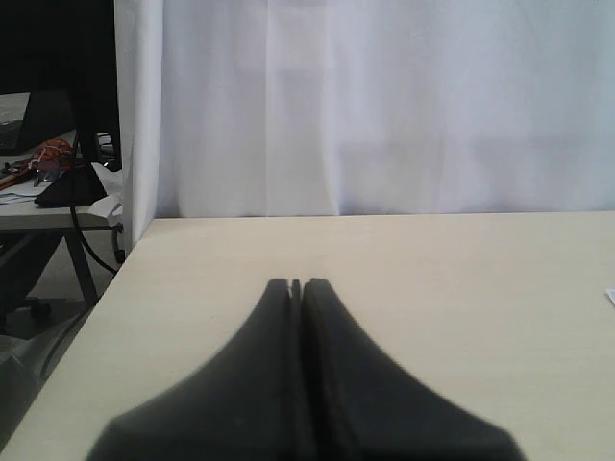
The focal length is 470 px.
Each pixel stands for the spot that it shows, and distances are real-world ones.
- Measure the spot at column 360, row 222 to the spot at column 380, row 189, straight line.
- Straight line: 0.057 m.
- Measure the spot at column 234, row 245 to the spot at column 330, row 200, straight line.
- Straight line: 0.155 m.
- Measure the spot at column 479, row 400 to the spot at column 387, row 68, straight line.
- Straight line: 0.417 m.
